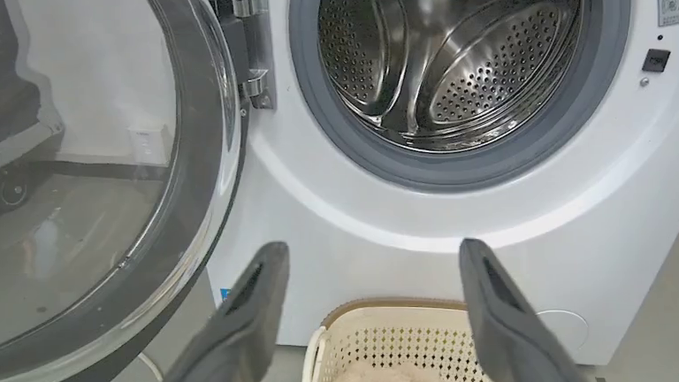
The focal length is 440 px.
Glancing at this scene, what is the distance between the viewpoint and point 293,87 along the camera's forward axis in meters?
0.490

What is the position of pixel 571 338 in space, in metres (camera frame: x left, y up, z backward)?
(-0.340, -0.217, -0.588)

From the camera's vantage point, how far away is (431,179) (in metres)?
0.519

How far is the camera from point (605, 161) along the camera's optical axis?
472mm

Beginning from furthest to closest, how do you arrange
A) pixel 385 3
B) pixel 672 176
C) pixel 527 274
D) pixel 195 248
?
1. pixel 385 3
2. pixel 527 274
3. pixel 672 176
4. pixel 195 248

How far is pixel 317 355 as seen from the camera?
0.529 metres

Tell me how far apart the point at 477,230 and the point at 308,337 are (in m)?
0.307

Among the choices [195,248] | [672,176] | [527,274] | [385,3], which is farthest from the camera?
[385,3]

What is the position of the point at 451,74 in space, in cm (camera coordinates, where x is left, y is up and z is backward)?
(-20.6, 21.4, -80.2)

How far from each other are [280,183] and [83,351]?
290 mm

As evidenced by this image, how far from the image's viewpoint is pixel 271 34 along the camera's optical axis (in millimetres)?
467

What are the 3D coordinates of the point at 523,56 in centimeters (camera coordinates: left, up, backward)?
(-32.0, 23.5, -74.3)

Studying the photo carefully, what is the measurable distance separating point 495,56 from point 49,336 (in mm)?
737

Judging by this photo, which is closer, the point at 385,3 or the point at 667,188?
the point at 667,188

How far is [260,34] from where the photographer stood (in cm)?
46.5

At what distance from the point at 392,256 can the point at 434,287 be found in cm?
7.6

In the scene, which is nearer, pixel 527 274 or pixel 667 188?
pixel 667 188

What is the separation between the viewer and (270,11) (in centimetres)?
45.7

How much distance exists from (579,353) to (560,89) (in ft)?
1.316

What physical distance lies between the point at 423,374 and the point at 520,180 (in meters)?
0.256

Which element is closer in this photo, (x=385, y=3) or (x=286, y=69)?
(x=286, y=69)

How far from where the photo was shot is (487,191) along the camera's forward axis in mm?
515

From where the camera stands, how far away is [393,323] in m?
0.593
